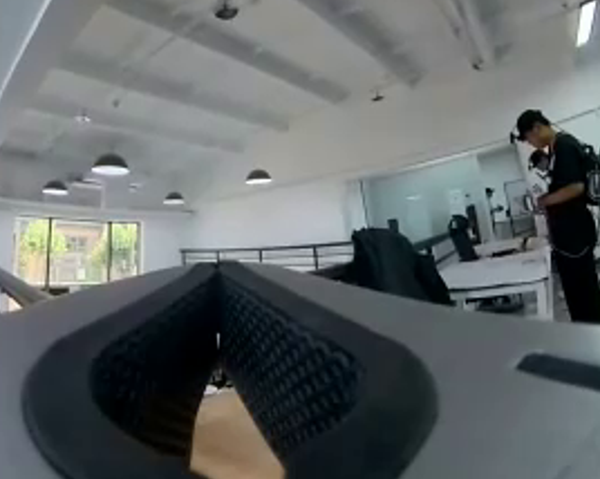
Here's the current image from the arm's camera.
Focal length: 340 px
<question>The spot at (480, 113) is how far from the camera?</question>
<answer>~5.24 m</answer>
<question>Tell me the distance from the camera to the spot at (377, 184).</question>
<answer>~6.56 m</answer>
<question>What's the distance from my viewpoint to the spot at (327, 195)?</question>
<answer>~6.49 m</answer>
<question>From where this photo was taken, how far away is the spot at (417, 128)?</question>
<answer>~5.68 m</answer>
